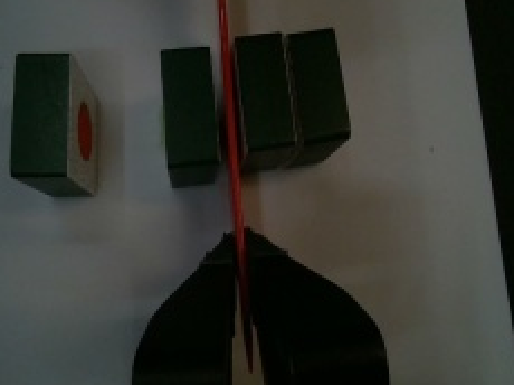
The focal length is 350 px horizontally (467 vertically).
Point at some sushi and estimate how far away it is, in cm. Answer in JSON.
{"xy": [284, 92], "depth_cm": 12.0}
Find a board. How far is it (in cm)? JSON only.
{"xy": [81, 289], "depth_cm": 13.6}
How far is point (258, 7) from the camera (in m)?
0.16
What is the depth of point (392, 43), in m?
0.16
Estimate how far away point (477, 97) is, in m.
0.16
